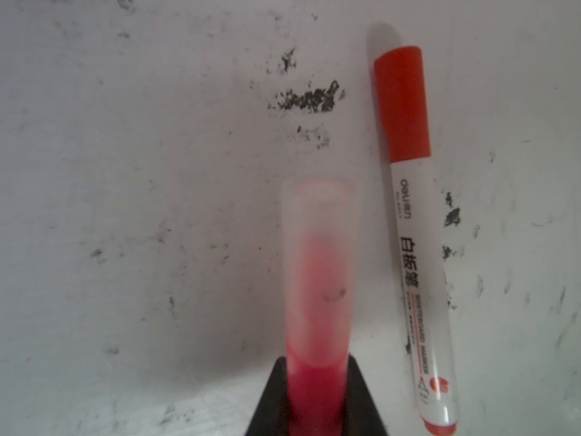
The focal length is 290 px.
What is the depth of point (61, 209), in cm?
8.6
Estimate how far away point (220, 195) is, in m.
0.10
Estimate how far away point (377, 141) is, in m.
0.12
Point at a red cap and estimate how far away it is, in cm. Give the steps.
Position in the image: (398, 67)
Edge pixels: (379, 106), (425, 101)
Span in pixels = sqrt((425 - 379)^2 + (106 - 101)^2) = 46 px
Real span: about 1.7 cm
Distance = focal length * real span / span in pixels = 290 * 1.7 / 46 = 10.7 cm
